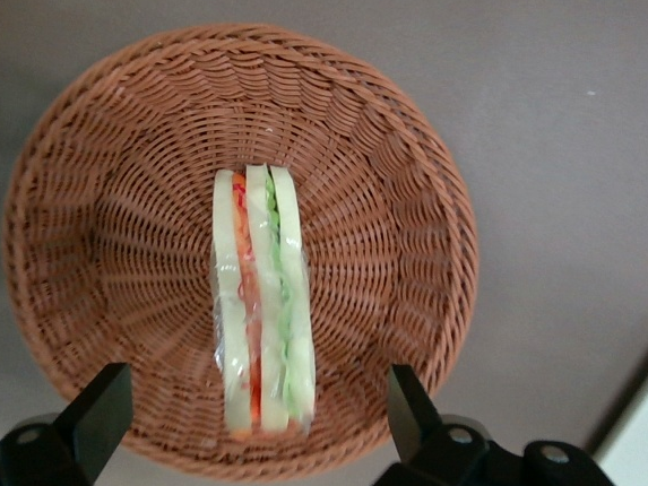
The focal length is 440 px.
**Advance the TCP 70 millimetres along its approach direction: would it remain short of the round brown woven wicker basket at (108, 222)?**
yes

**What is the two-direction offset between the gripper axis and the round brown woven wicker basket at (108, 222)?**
The in-plane displacement from the gripper axis to the round brown woven wicker basket at (108, 222) amounts to 120 millimetres left and 34 millimetres up.

